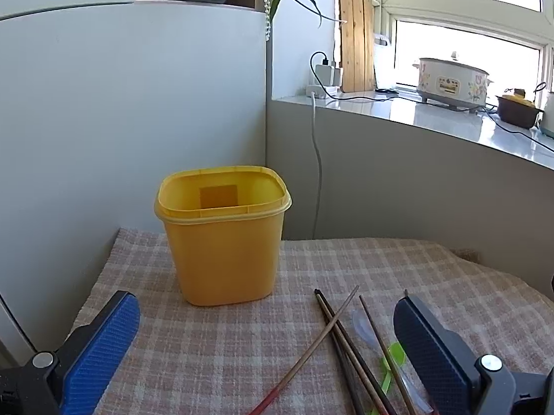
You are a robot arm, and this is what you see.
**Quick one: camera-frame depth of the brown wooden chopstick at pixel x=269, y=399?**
I'd say 25.1 cm.

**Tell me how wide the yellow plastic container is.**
12.1 cm, roughly.

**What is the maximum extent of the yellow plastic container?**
That's around 17.2 cm.

